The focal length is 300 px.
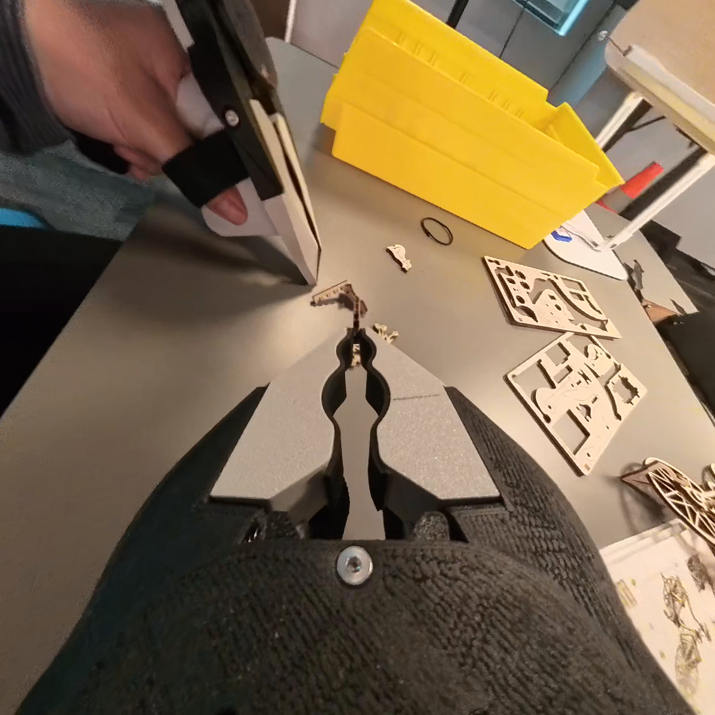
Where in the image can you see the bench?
(193, 387)

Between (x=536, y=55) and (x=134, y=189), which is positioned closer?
(x=134, y=189)

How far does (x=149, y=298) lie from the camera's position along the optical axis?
0.170 m

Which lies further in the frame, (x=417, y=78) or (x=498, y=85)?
(x=498, y=85)

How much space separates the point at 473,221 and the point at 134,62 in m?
0.326

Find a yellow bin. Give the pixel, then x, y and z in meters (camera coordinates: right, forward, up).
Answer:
(456, 127), at (0.091, 0.275, 0.211)

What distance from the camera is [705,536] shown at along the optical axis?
0.651 ft

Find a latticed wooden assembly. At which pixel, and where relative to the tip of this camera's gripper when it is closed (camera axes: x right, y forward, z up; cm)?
[673,491], offset (23.6, 7.0, -11.4)

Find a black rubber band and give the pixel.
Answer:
[436,231]

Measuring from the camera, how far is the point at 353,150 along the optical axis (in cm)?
30.7

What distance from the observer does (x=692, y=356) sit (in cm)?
44.0

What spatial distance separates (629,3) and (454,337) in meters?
1.524

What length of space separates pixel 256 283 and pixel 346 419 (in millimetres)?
109

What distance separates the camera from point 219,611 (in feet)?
0.148

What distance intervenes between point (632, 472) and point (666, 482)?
0.025 meters

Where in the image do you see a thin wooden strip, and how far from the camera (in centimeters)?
[355,315], 16.6 centimeters

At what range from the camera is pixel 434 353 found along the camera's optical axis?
23.1 centimetres

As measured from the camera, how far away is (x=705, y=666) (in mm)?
173

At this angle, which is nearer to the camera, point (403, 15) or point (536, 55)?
point (403, 15)

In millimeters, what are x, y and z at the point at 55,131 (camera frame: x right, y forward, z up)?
(-152, 151, 114)

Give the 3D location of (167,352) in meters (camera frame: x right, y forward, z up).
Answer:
(-0.101, 0.159, 0.002)

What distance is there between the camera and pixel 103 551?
115 mm
